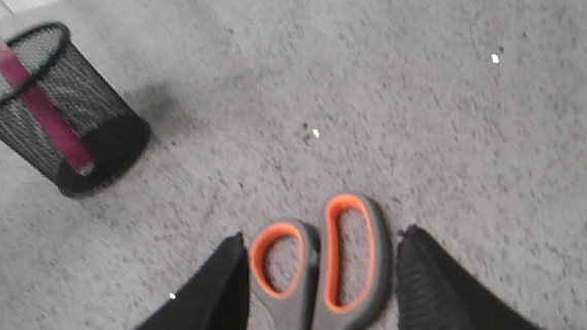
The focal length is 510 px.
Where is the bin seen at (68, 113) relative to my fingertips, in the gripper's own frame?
You'd move 17.3 cm left, 4.0 cm down and 23.6 cm forward.
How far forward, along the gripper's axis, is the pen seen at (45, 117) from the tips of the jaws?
Roughly 22.8 cm ahead of the tips.
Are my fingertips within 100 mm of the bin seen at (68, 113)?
no
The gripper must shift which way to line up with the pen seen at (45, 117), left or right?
That's left.
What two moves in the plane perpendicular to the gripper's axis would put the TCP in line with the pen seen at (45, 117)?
The alignment correction needed for the pen seen at (45, 117) in gripper coordinates is 18.5 cm left and 4.0 cm down.
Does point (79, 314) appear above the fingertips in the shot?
No.
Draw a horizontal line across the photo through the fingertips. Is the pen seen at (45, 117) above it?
Yes.
